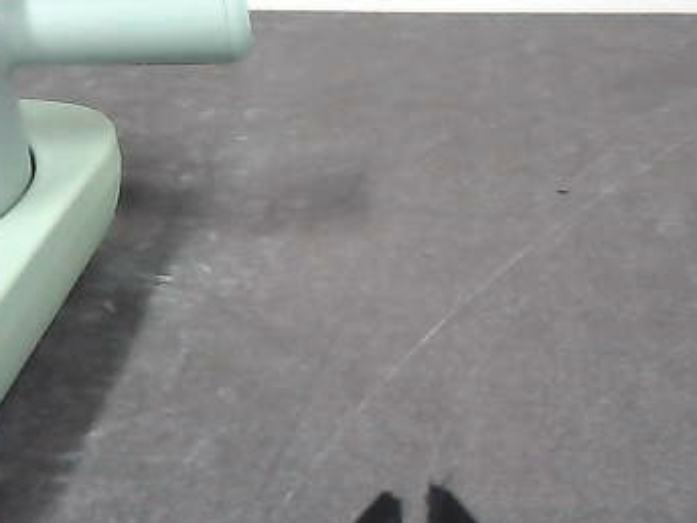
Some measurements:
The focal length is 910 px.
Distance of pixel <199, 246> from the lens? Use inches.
16 in.
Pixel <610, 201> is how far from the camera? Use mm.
438 mm.
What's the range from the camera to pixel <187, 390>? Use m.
0.33 m.
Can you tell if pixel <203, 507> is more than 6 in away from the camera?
Yes.
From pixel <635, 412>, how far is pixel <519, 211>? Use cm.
15 cm.
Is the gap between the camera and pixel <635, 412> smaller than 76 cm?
Yes.
